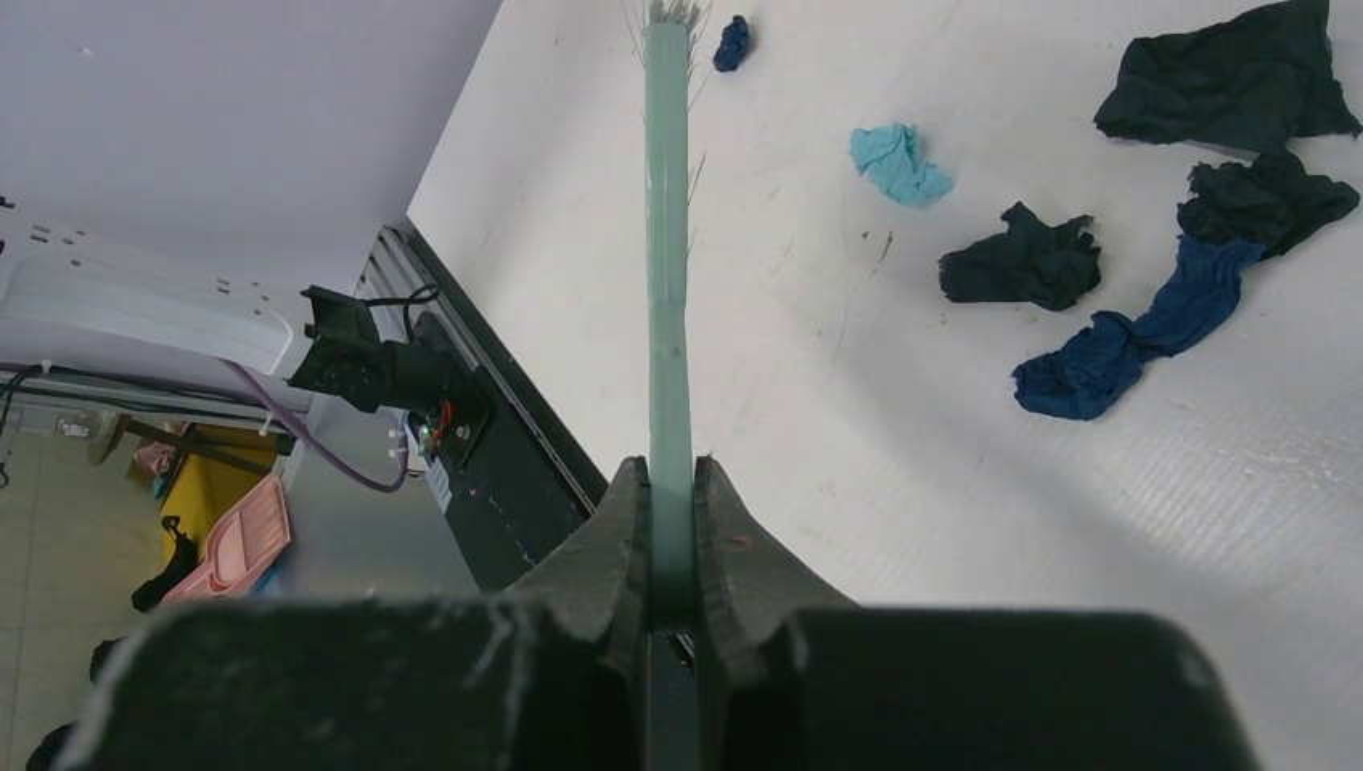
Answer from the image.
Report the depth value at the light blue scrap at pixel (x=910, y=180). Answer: About 35.6 centimeters.
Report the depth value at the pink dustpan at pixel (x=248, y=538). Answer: About 92.4 centimeters.
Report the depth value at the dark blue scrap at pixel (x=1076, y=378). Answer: About 28.4 centimeters.
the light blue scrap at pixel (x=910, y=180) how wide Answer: About 3.2 centimeters.
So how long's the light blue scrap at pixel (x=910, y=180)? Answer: About 4.8 centimeters.
